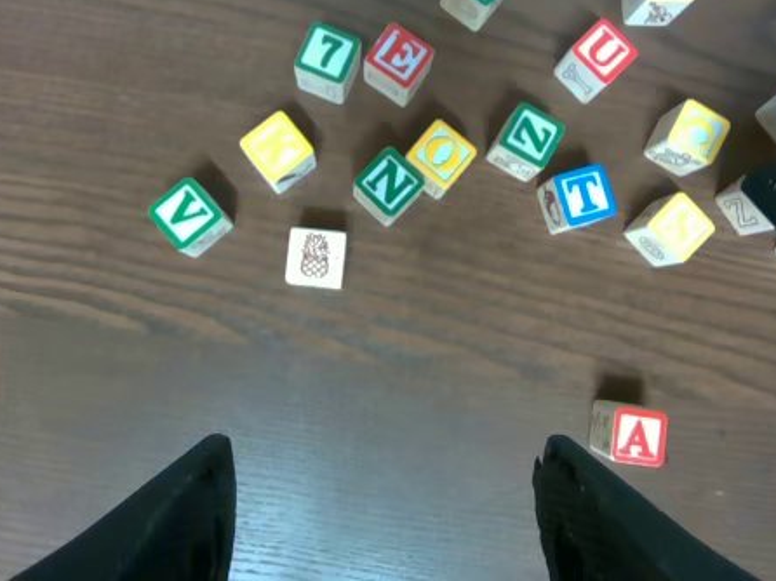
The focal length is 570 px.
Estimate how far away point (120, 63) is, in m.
0.340
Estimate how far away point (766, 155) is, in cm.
35.8
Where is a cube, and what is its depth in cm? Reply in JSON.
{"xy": [599, 56], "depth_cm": 32.5}
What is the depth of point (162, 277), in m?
0.329
